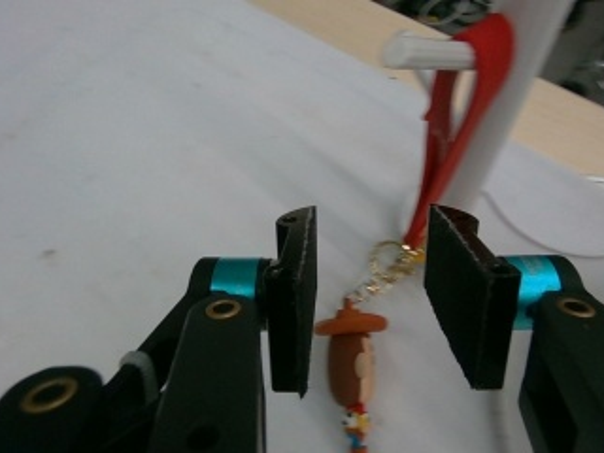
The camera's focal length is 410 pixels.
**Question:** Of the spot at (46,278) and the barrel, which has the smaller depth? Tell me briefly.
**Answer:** This photo doesn't show any barrel.

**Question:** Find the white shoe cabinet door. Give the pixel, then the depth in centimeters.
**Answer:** I don't see the white shoe cabinet door anywhere in the frame.

**Question:** Find the distance between the spot at (144,301) and the brown figure charm at (352,363). Answer in a sentence.
**Answer:** The 3D distance between the spot at (144,301) and the brown figure charm at (352,363) comes to 12.9 centimetres.

